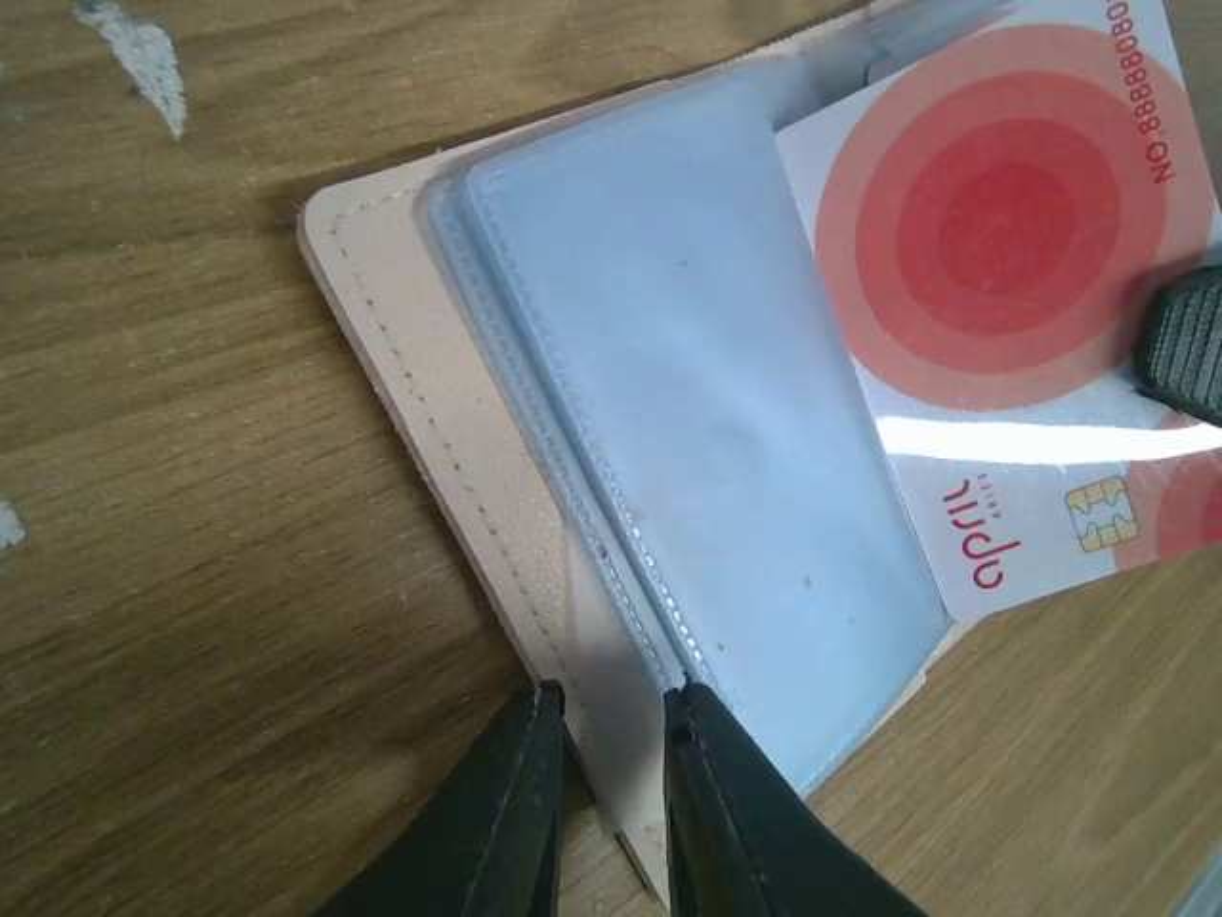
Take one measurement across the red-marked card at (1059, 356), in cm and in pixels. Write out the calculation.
Actual size ~ 8.3 cm
Endpoints: (960, 42), (1126, 567)
Size in the image = sqrt((1126 - 960)**2 + (567 - 42)**2) = 551 px
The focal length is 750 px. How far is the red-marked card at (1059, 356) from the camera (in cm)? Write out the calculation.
Distance from the camera = focal length * actual size / size in the image = 750 * 8.3 / 551 = 11.3 cm
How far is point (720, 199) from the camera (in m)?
0.102
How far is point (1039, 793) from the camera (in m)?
0.144
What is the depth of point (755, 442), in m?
0.104
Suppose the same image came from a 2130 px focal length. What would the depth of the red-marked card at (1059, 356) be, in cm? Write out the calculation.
Distance from the camera = focal length * actual size / size in the image = 2130 * 8.3 / 551 = 32.1 cm
